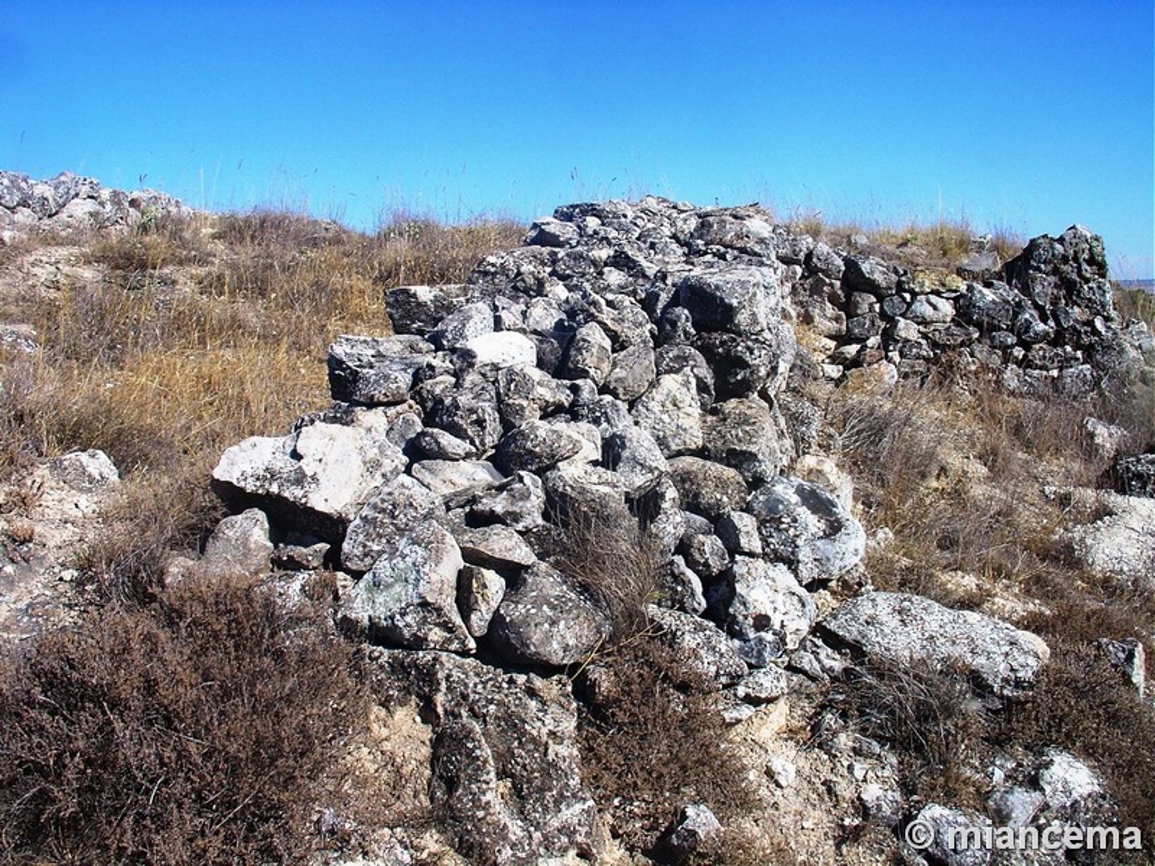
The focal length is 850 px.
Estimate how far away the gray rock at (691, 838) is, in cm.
307.8
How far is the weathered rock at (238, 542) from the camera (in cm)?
368.9
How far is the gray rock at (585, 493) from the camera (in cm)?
396.1
